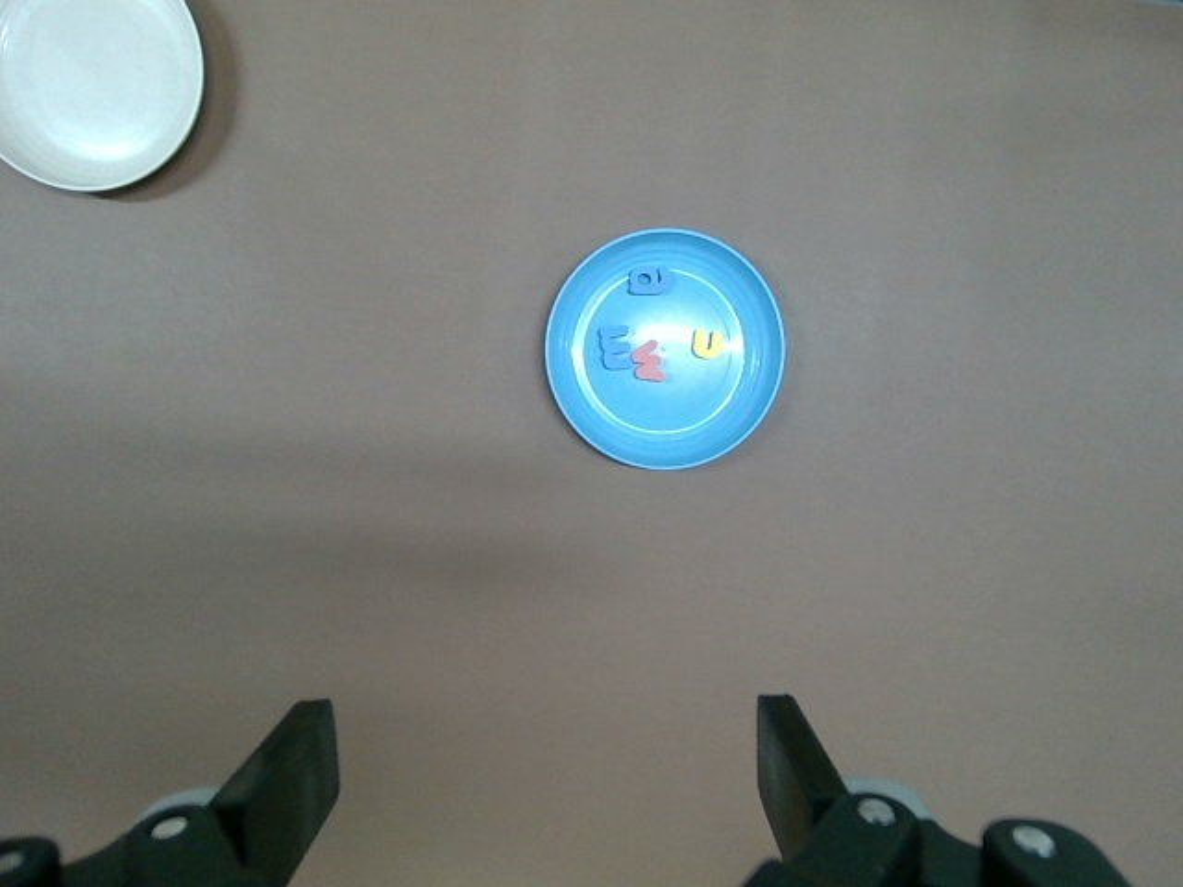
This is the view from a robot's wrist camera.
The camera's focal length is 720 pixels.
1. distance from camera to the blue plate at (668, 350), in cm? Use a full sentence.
The distance between the lens and the blue plate at (668, 350) is 60.5 cm.
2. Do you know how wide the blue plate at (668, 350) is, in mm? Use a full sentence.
For the blue plate at (668, 350), the width is 197 mm.
